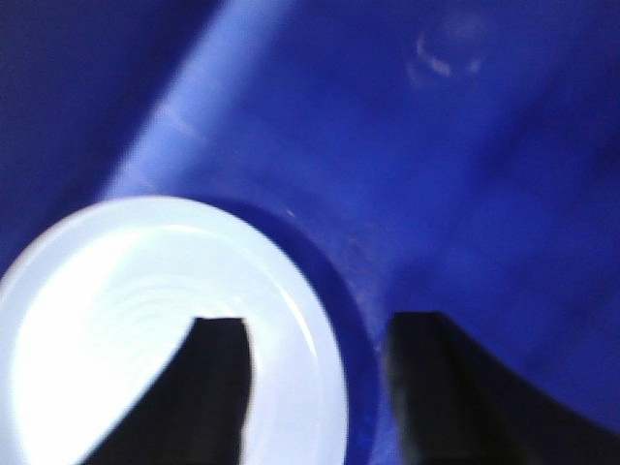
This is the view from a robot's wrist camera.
The depth of pixel (355, 190) is 23 cm.
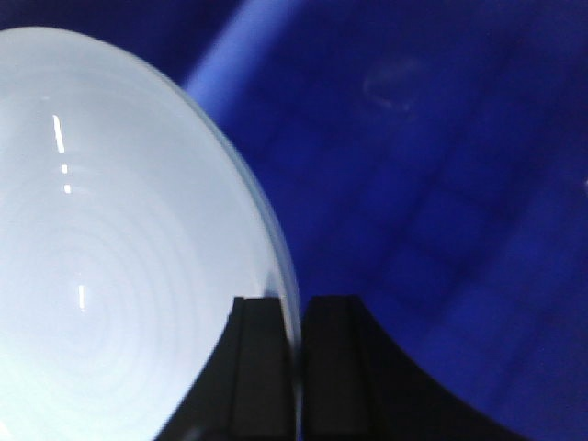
The depth of pixel (130, 418) is 15 cm.
